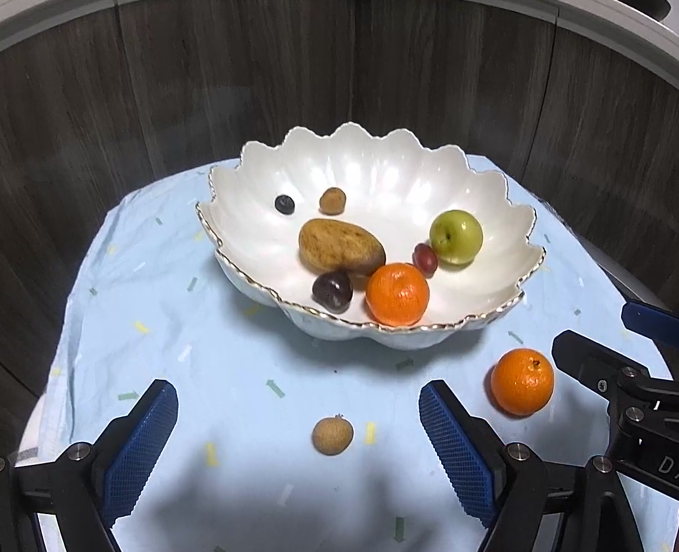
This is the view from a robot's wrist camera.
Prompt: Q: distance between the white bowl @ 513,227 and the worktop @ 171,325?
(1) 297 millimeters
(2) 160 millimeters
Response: (1)

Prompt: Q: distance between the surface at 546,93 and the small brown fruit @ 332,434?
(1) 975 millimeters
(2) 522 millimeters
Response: (2)

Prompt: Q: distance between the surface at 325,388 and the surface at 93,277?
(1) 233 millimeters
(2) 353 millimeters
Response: (1)

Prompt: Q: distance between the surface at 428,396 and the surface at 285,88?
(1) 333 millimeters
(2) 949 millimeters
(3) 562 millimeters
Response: (3)

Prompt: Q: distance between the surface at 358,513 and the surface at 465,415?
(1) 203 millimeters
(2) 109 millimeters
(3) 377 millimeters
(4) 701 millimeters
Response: (2)

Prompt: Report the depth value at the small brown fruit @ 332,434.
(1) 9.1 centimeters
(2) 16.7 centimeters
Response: (2)

